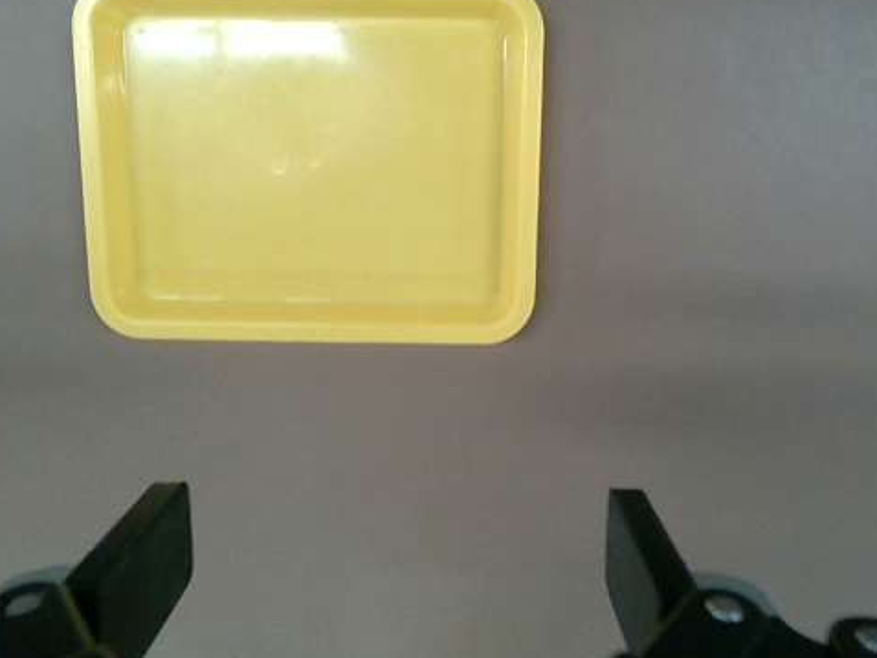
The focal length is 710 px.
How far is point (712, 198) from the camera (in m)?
0.544
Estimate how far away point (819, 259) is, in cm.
55.1
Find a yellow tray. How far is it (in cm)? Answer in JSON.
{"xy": [310, 147], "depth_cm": 54.1}
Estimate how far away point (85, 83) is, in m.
0.509
